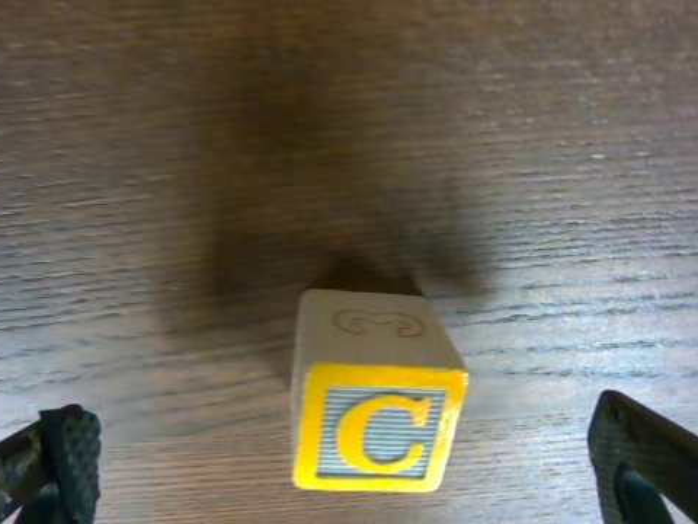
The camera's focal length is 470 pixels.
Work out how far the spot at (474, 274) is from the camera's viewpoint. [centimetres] 11.4 centimetres
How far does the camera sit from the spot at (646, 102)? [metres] 0.103 metres
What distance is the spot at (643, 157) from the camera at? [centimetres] 10.8 centimetres
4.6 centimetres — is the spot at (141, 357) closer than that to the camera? no
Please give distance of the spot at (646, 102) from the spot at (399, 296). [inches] 2.7 inches
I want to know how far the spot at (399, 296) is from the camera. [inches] 4.4 inches
